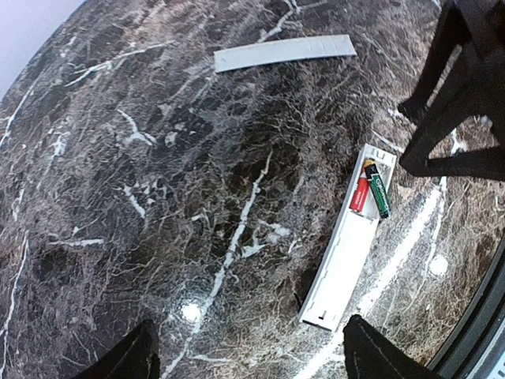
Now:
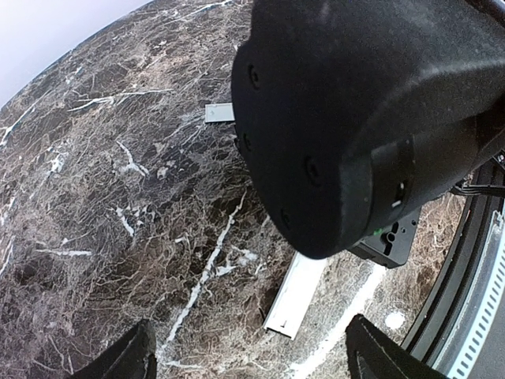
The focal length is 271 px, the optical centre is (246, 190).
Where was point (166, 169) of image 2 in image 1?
[174, 134]
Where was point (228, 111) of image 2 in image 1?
[242, 56]
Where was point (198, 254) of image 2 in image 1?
[219, 233]
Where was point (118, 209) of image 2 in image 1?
[126, 188]
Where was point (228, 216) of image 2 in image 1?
[252, 184]
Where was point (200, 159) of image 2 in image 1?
[213, 116]
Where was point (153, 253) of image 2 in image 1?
[168, 236]
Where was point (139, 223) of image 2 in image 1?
[150, 201]
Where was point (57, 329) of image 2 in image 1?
[79, 324]
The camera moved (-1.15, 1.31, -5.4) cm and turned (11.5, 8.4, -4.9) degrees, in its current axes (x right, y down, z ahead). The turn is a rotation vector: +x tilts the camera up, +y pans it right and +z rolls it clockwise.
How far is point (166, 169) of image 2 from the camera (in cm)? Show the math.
Match in image 1: (174, 134)
Lens distortion: small
Corrected for the turn = (174, 134) rotated by (-11.5, -8.4, 4.9) degrees = (135, 180)
Disparity in x = 135 - 166 = -31 px
Pixels from centre = 135 - 246 = -111 px
Depth = (focal length · move right - pixels from centre · move ahead) / disparity = (271 · (-1.15) - (-111) · (-5.4)) / (-31) = (-311.65 - 599.4) / (-31) = -911.05 / (-31) = 29.4 cm
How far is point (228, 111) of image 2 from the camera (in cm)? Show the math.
Match in image 1: (242, 56)
Lens distortion: too large to triangulate
Depth ≈ 33.7 cm
